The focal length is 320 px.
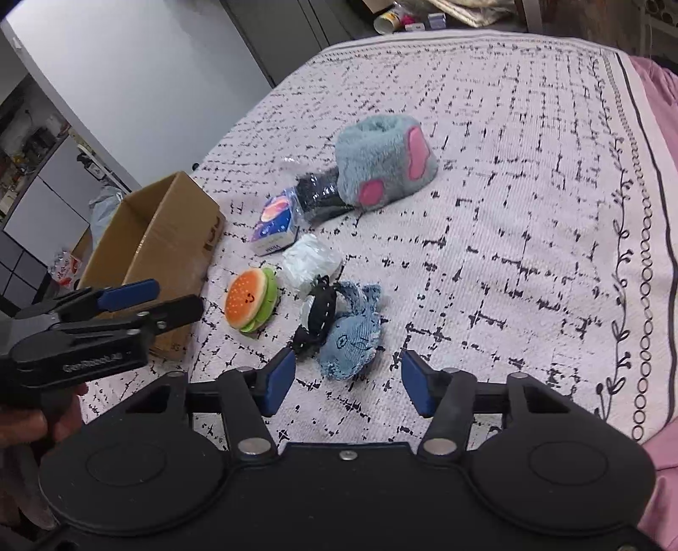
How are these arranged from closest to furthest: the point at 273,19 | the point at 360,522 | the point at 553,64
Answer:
1. the point at 360,522
2. the point at 553,64
3. the point at 273,19

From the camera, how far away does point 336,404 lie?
209 mm

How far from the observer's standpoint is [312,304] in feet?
0.732

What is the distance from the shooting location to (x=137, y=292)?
0.706 feet

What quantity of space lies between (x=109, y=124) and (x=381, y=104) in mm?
1248

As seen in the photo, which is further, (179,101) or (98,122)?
(179,101)

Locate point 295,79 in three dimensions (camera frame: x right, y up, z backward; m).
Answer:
(-0.113, 0.428, -0.575)

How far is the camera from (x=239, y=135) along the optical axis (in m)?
0.509

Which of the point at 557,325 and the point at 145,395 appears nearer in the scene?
the point at 145,395

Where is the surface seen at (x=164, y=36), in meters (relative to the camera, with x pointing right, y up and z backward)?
(-0.840, 1.110, -0.932)

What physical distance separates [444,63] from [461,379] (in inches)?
20.53

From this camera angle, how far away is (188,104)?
3.951 feet

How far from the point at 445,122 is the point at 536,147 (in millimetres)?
113

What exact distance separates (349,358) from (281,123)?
43.4cm

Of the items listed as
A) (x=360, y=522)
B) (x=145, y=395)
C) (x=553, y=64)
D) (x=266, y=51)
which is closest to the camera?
(x=360, y=522)

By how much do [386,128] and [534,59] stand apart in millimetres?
338

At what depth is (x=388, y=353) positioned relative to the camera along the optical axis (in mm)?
205

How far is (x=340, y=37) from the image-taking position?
1.083 meters

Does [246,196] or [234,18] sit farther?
[234,18]

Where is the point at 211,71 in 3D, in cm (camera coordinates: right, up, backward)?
(-68.2, 103.5, -121.8)

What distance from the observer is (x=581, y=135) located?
24.0 cm

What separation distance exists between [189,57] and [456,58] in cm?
134.7

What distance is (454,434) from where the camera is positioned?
60 mm
